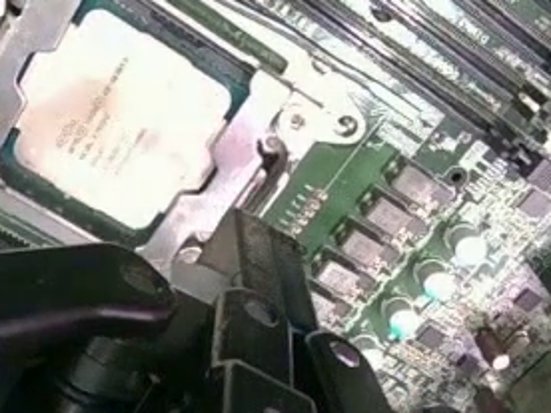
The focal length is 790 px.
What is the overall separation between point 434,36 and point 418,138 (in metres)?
0.026

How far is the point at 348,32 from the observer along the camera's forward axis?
0.630 feet

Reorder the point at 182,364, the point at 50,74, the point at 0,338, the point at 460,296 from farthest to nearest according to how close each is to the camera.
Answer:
the point at 460,296 > the point at 50,74 > the point at 182,364 > the point at 0,338

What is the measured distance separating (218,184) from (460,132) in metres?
0.062

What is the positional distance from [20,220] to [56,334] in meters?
0.117

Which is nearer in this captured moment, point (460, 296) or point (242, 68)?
point (242, 68)

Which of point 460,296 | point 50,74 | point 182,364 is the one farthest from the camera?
point 460,296

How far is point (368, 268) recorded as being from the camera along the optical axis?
0.219m

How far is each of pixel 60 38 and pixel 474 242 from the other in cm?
11.4

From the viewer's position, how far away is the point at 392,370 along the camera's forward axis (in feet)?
0.772

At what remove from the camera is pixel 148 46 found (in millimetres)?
182

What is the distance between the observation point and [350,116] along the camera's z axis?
200 millimetres

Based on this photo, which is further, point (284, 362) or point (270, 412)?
point (284, 362)

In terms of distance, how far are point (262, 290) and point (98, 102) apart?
0.072m

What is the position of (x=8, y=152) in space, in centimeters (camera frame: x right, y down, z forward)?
(-6.6, -1.3, 19.2)

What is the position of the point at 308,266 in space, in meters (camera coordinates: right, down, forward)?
(0.009, 0.017, 0.218)

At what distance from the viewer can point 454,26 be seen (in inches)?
7.60

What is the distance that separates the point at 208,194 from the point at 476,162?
6.9cm

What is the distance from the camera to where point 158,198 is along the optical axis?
19.8 cm

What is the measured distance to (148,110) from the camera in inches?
7.41

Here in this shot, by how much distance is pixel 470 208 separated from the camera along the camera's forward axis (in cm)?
21.5

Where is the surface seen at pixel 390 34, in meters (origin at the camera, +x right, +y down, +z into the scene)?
(0.026, -0.039, 0.193)

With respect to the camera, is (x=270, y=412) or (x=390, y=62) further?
(x=390, y=62)
